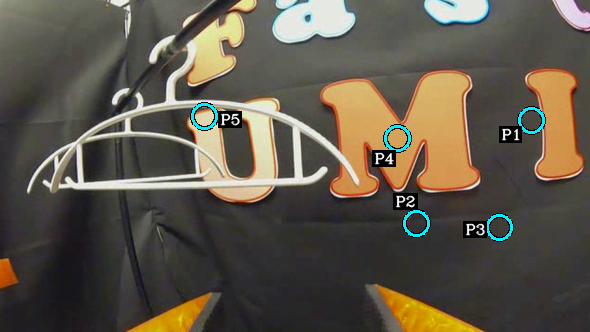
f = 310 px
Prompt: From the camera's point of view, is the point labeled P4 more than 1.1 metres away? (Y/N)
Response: N.

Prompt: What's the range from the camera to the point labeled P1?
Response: 0.569 metres.

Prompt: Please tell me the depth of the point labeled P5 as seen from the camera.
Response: 0.874 metres.

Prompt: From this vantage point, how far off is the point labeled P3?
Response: 0.620 metres.

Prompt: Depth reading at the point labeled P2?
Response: 0.704 metres.

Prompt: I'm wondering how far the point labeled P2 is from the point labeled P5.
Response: 0.698 metres.

